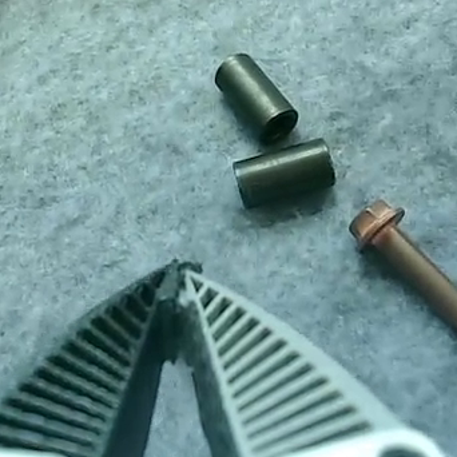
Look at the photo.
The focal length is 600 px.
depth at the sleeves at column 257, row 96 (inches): 9.0
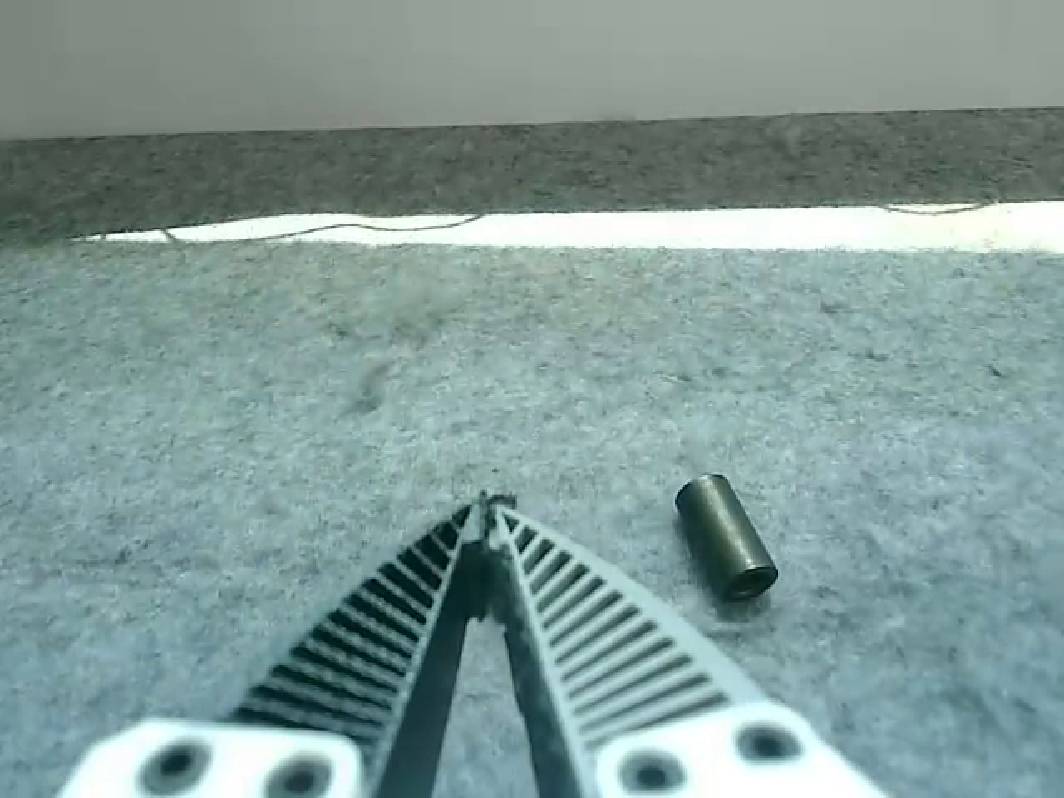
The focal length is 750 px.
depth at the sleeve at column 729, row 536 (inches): 8.5
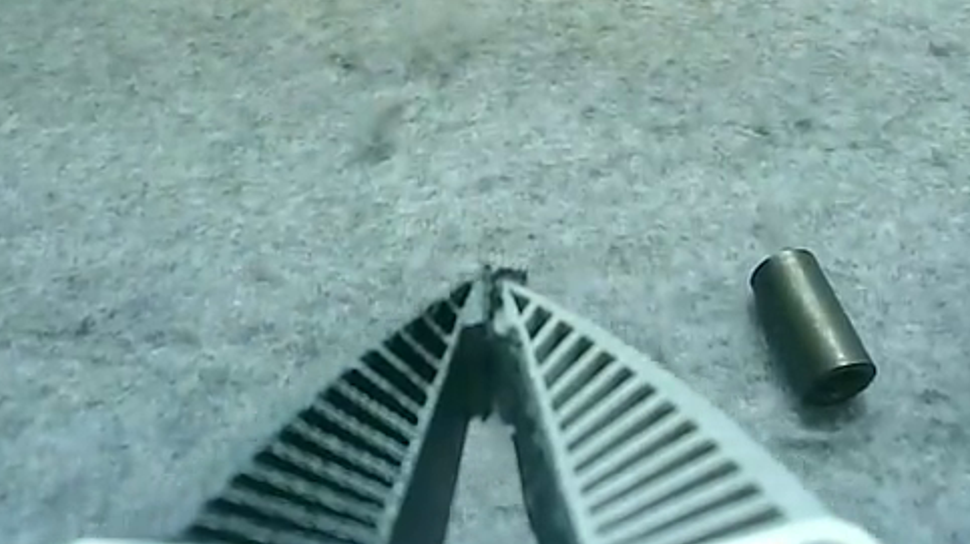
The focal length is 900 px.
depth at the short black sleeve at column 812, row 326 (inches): 8.5
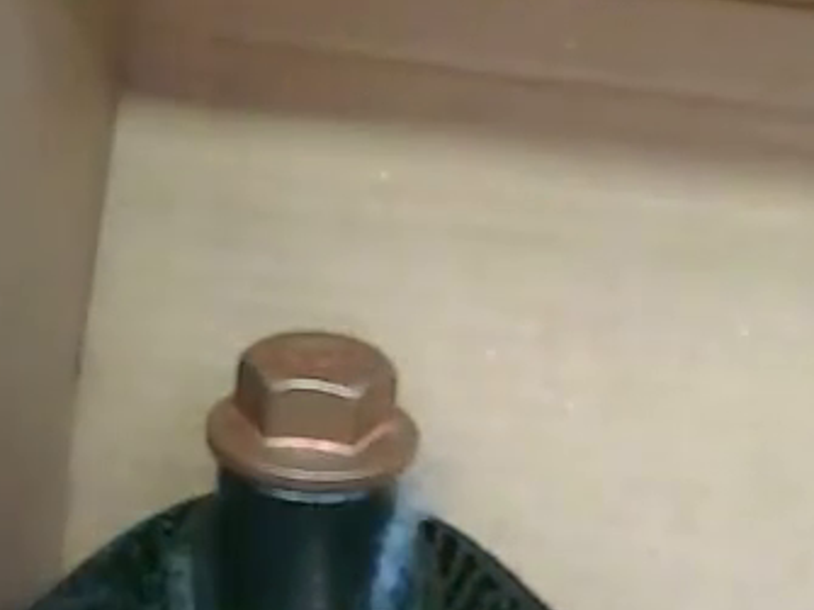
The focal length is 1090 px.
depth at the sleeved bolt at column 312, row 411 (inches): 4.1
